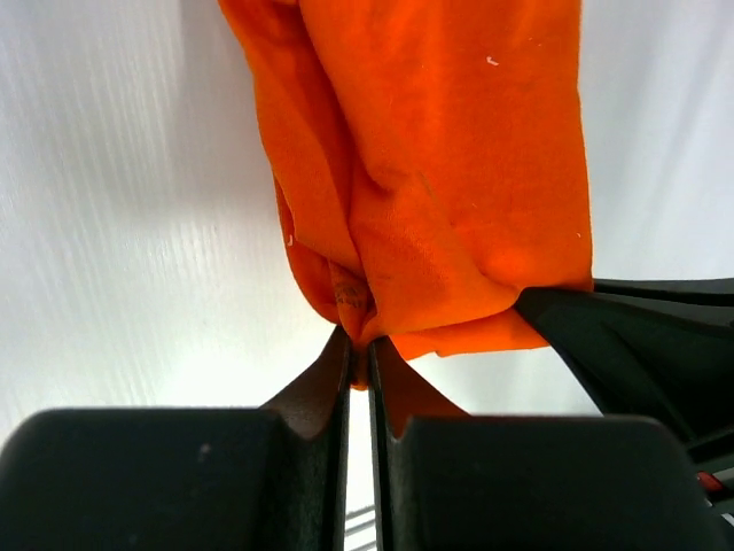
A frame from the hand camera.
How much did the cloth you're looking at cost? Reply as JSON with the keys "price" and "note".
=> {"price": null, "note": "I can't tell the price from the photo."}
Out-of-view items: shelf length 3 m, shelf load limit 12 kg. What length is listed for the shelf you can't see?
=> The shelf's listed length is 3 m.
Straight-line distance, the orange t-shirt at pixel [459, 172] to the spot at pixel [69, 371]? (in inches) Leave out the unit.
=> 7.3
Compare the spot at pixel [692, 70] with the orange t-shirt at pixel [459, 172]: which one is closer to the camera?
=> orange t-shirt at pixel [459, 172]
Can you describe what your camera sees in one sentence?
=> A bright orange piece of fabric is pinched between the dark jaws of my gripper, with another dark gripper holding it at the right, above a pale surface.
